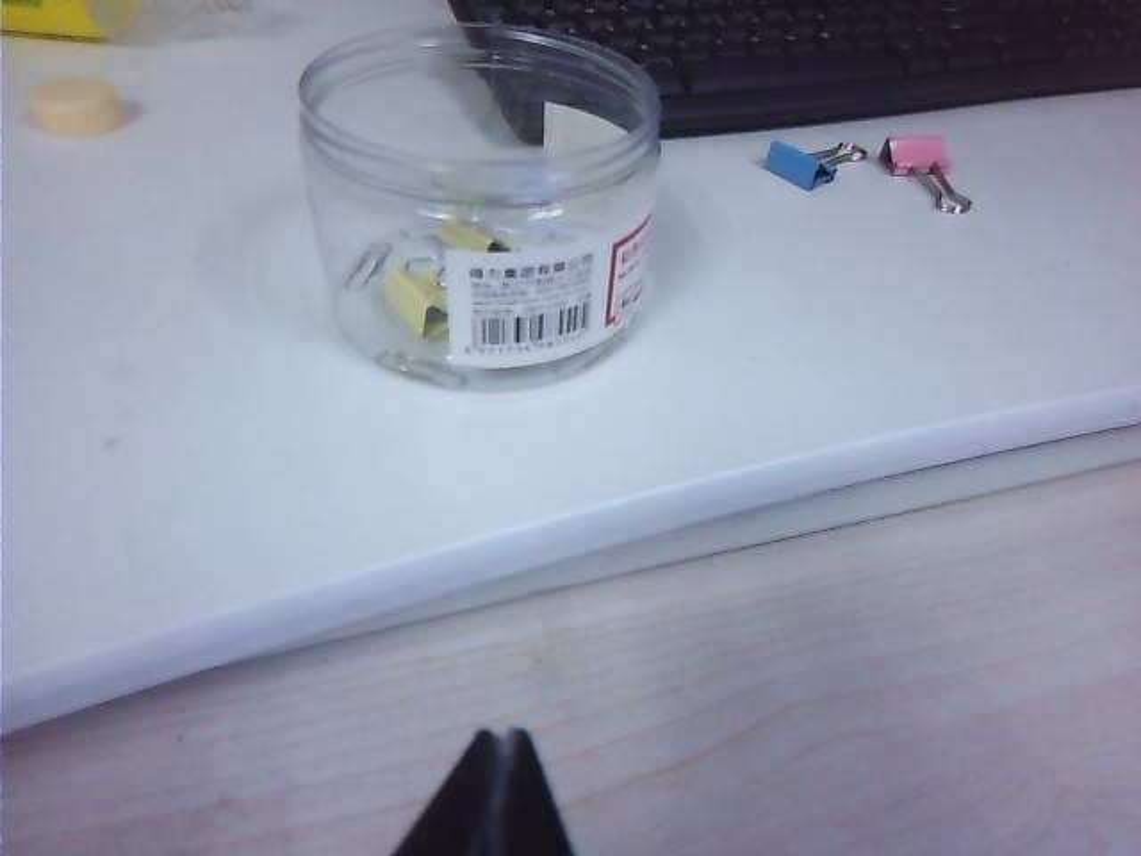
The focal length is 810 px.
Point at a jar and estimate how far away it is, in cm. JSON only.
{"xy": [478, 200], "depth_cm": 19.4}
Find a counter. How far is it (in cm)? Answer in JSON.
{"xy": [179, 464], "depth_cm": 20.7}
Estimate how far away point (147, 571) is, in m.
0.183
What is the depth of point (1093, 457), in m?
0.286
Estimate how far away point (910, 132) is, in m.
0.377
